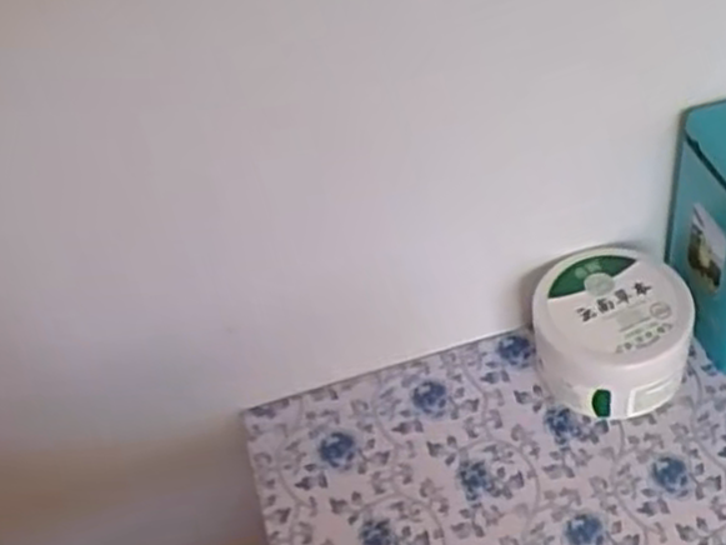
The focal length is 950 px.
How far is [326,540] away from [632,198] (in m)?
0.254

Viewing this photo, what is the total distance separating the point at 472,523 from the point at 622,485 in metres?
0.085

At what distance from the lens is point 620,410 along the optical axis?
527 millimetres

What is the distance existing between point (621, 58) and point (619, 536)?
9.83 inches

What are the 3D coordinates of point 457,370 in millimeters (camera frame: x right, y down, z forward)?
(58, 59, 575)

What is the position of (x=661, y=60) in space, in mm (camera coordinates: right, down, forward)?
(155, -112, 482)

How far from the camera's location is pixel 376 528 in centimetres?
51.3

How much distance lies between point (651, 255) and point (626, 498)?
0.481 ft

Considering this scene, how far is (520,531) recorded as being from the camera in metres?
0.497

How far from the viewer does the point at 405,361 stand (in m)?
0.588

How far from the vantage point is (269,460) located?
55.5 centimetres

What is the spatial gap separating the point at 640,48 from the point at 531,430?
0.728ft

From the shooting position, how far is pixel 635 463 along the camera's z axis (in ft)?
1.682

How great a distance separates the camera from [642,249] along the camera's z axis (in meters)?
0.552

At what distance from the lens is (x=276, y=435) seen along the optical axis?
56.7 centimetres

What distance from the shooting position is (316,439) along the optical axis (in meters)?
0.560

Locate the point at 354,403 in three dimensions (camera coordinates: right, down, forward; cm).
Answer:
(-0.2, 7.7, 57.0)
